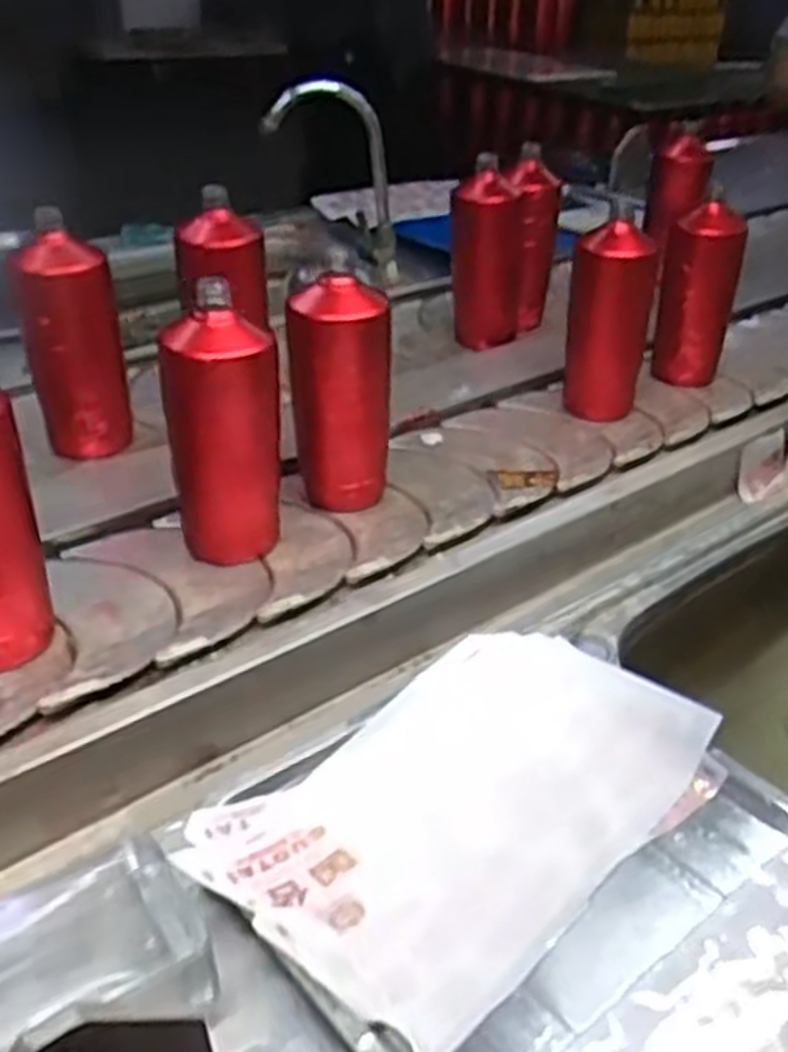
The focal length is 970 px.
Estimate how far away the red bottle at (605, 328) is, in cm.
97.6
